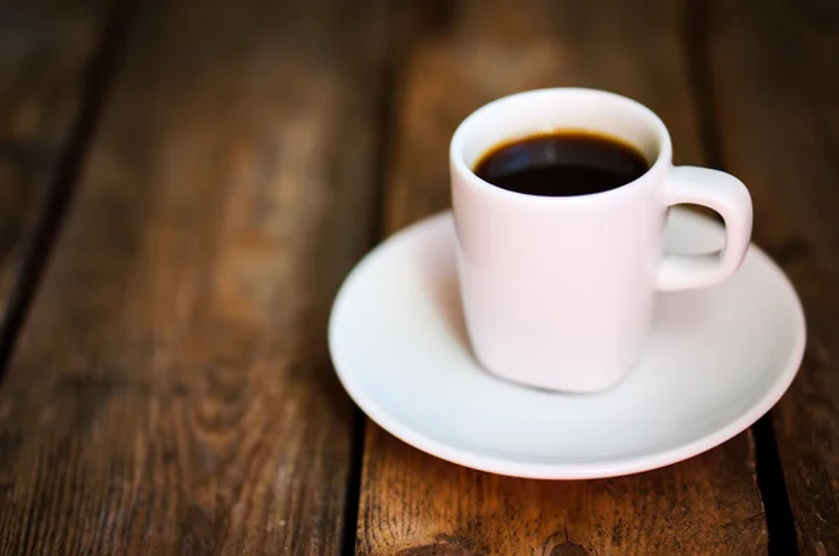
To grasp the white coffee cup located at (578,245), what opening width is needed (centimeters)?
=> 7 centimeters
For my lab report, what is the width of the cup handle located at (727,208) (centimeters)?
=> 2 centimeters
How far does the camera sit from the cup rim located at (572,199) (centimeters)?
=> 35 centimeters
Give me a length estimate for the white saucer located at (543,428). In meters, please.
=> 0.12 meters
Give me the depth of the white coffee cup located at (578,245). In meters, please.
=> 0.36 meters
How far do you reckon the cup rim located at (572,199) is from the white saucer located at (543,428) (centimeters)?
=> 6 centimeters
